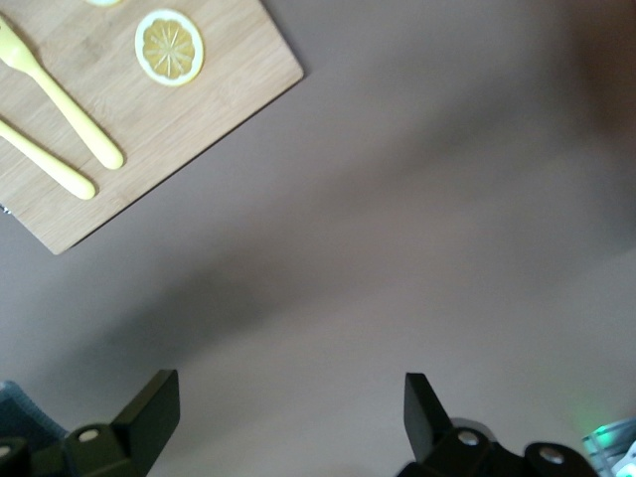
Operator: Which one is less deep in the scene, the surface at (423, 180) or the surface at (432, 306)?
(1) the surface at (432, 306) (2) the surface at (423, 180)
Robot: (2)
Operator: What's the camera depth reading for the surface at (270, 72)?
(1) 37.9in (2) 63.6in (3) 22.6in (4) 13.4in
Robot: (4)
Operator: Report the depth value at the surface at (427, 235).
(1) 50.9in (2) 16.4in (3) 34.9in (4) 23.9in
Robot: (2)
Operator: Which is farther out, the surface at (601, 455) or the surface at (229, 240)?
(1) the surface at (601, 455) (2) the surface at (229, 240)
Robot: (1)
